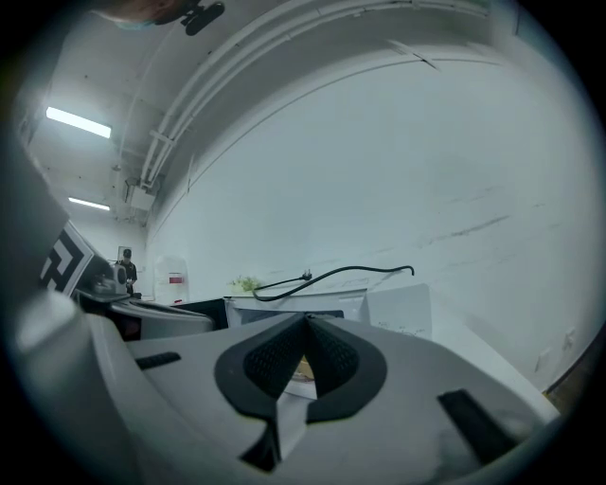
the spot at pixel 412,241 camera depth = 0.43 m.
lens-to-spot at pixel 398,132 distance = 0.50 m.
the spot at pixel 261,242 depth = 0.77 m.
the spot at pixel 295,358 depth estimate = 0.09 m.
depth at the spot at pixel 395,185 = 0.49 m.
